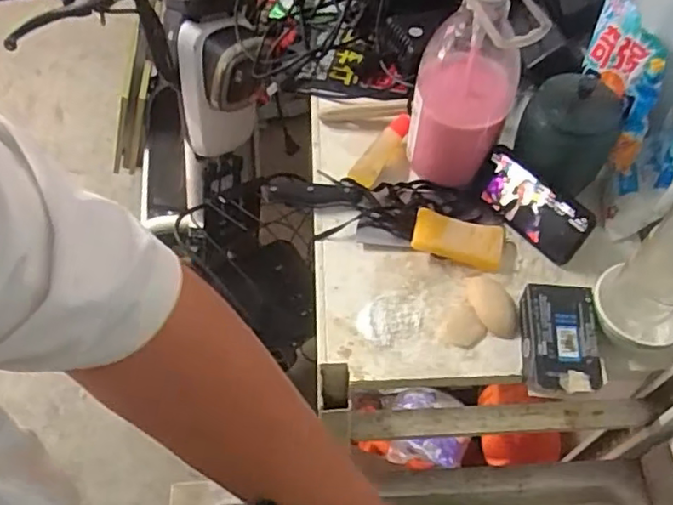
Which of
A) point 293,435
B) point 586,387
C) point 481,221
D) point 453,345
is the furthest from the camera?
point 481,221

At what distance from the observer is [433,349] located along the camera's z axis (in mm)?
670

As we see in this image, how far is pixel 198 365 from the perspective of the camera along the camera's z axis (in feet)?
1.336

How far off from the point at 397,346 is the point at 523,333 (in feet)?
0.444

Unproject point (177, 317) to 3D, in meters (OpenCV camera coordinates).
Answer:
(-0.103, 0.043, 0.401)

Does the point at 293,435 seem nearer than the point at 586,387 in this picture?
Yes

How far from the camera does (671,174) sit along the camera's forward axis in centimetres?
68.3

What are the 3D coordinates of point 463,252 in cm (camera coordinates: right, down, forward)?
(14.9, 0.2, 72.0)

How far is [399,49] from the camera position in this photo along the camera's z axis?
856 mm

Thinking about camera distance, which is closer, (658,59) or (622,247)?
(658,59)

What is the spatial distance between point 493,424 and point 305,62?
0.569m

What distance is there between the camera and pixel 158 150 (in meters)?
1.605

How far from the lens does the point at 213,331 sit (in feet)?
1.347

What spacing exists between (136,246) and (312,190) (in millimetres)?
423

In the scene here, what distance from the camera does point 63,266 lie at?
0.328 metres

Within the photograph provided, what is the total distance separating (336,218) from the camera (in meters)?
0.761

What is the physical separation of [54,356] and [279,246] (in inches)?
35.60

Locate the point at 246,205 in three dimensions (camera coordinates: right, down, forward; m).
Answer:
(-0.169, -0.087, 1.175)

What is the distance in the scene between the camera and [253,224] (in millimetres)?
1168

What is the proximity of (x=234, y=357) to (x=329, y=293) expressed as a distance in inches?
11.78

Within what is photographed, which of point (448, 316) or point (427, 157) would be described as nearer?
point (448, 316)

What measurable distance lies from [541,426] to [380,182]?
342 mm

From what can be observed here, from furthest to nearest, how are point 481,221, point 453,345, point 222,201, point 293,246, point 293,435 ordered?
point 293,246 > point 222,201 > point 481,221 > point 453,345 > point 293,435
